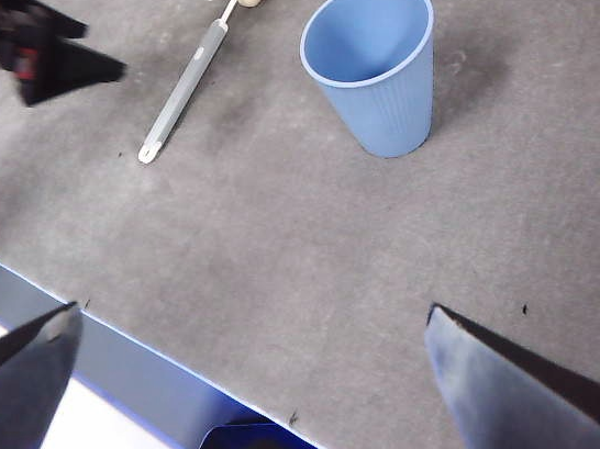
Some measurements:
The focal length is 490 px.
tool tip to the cup brush at (195, 73) along axis = 40.9 cm.
the cup brush at (195, 73) lateral side = Left.
up/down move to align with the cup brush at (195, 73) (tool frame) = 2.9 cm up.
